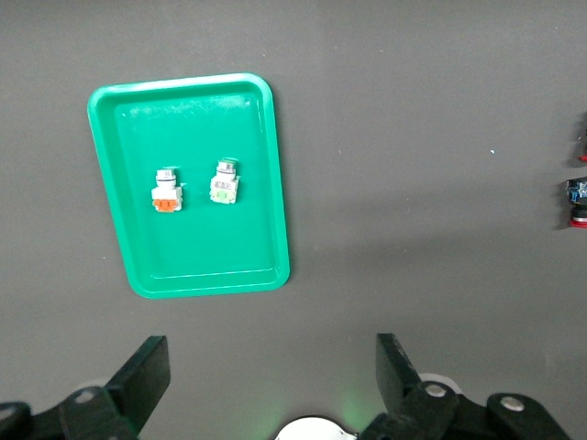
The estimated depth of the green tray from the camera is twenty-three inches.
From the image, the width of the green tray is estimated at ten inches.
